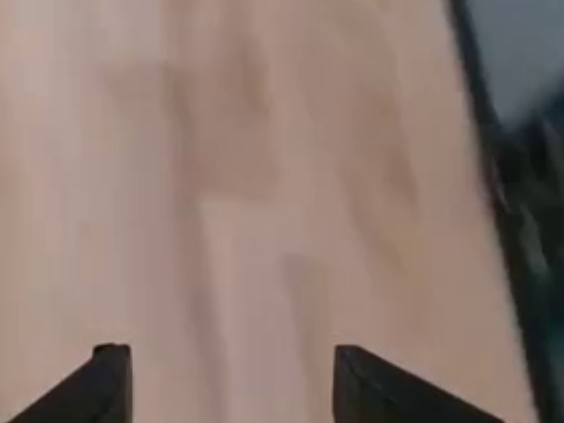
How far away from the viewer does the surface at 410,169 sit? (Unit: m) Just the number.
0.419
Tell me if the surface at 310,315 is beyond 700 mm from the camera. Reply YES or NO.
NO
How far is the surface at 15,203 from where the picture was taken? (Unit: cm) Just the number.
30.1
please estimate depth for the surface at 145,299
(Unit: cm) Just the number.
31.6
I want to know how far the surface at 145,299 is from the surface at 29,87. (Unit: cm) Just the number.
12.4
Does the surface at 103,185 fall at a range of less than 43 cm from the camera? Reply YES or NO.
YES
